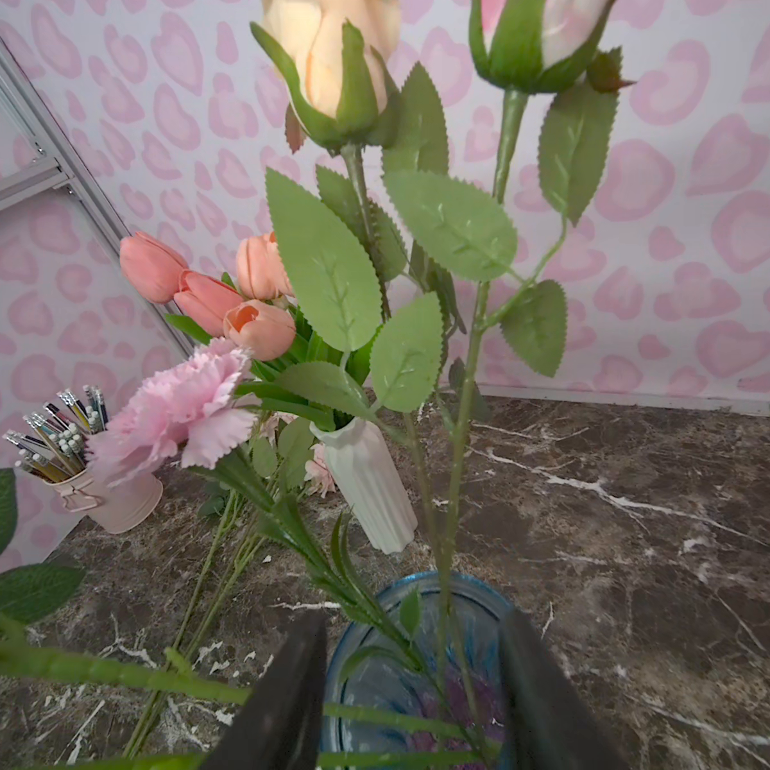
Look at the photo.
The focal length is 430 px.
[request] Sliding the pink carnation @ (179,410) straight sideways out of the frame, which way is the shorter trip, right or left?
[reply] left
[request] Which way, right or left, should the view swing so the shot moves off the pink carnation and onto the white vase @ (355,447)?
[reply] right
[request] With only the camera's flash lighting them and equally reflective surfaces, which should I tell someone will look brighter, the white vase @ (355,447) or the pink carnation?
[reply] the pink carnation
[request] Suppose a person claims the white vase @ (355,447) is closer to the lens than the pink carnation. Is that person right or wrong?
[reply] wrong
